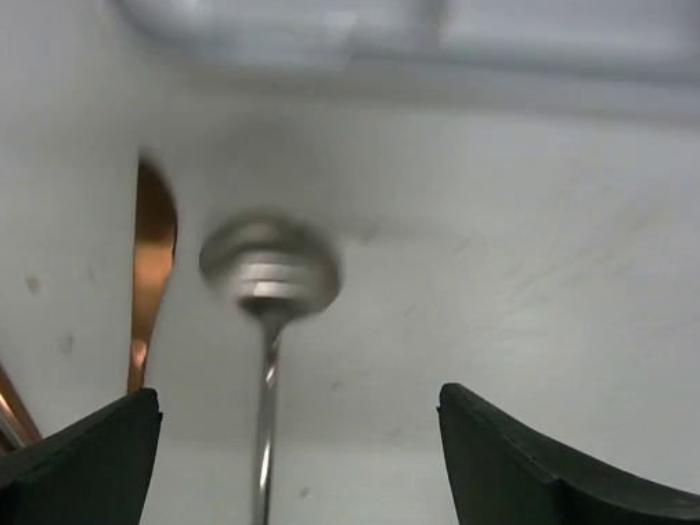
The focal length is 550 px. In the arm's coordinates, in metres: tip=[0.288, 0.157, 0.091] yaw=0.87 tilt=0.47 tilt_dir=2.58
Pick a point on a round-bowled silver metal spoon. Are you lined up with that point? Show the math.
Round-bowled silver metal spoon: pixel (267, 261)
Spot straight below the gripper: (316, 306)
Error right in the image ≈ -0.018 m
Error up in the image ≈ 0.017 m
Image right, in the arm's axes = (cos(yaw), sin(yaw)) = (cos(0.87), sin(0.87)) = (0.645, 0.764)
Image up, in the arm's axes = (-sin(yaw), cos(yaw)) = (-0.764, 0.645)
Move = error right * image right + error up * image up = -0.018 * (0.645, 0.764) + 0.017 * (-0.764, 0.645) = (-0.025, -0.003) m
Goal = tip + move = (0.288, 0.157) + (-0.025, -0.003) = (0.263, 0.154) m
Length of the move = sqrt((-0.025)^2 + (-0.003)^2) = 0.025 m
Lined up (within 0.02 m)? 0.025 >= 0.02, so no
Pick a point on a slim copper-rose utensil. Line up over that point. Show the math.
Slim copper-rose utensil: pixel (157, 212)
Spot straight below the gripper: (316, 306)
Error right in the image ≈ -0.059 m
Error up in the image ≈ 0.035 m
Image right, in the arm's axes = (cos(yaw), sin(yaw)) = (cos(0.87), sin(0.87)) = (0.645, 0.764)
Image up, in the arm's axes = (-sin(yaw), cos(yaw)) = (-0.764, 0.645)
Move = error right * image right + error up * image up = -0.059 * (0.645, 0.764) + 0.035 * (-0.764, 0.645) = (-0.065, -0.023) m
Goal = tip + move = (0.288, 0.157) + (-0.065, -0.023) = (0.223, 0.134) m
Length of the move = sqrt((-0.065)^2 + (-0.023)^2) = 0.069 m
Lined up before the move (within 0.02 m)? 0.069 >= 0.02, so no
